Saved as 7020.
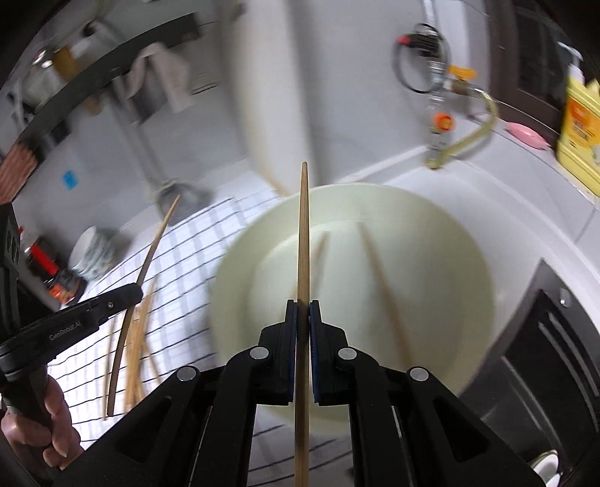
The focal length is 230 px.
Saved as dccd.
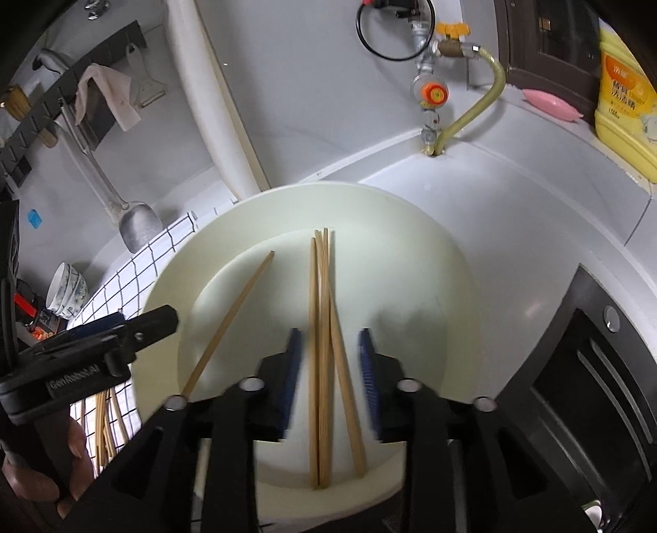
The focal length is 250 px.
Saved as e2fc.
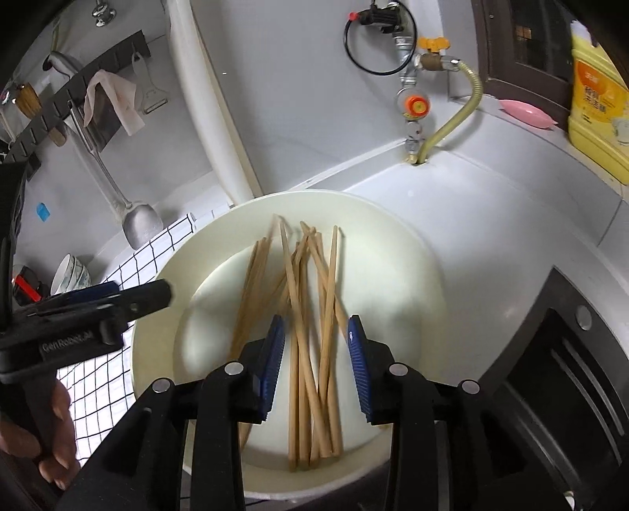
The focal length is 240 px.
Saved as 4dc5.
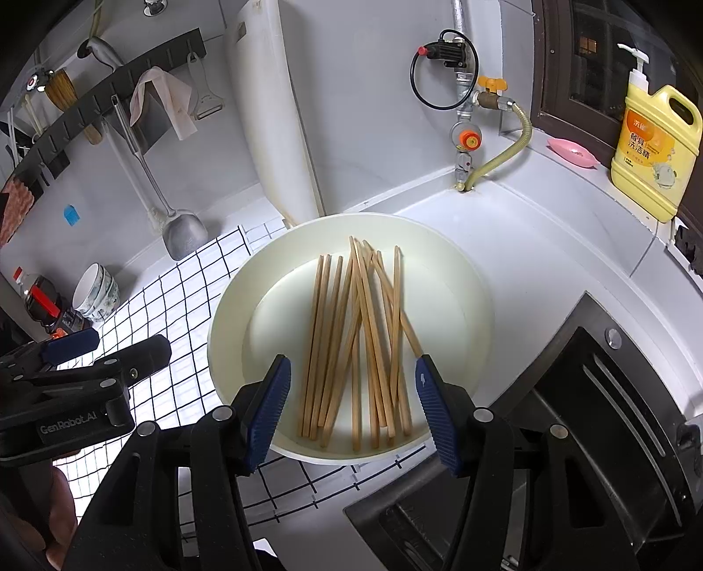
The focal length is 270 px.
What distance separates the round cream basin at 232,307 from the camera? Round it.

About 30 cm from the camera.

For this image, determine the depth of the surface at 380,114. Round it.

Somewhere near 32 cm.

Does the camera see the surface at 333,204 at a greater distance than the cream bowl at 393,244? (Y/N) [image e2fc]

Y

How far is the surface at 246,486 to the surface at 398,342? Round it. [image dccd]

Roughly 17 cm in a straight line.

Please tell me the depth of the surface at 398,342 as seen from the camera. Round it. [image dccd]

The camera is 20 cm from the surface at 398,342.

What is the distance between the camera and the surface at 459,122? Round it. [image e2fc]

26 cm, roughly.

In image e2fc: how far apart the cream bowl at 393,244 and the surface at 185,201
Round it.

Roughly 49 cm.

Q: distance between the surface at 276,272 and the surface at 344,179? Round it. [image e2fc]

Looks like 20 cm.

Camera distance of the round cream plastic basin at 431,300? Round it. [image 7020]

Somewhere near 23 cm.

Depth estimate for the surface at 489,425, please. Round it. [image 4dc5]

Approximately 7 cm.

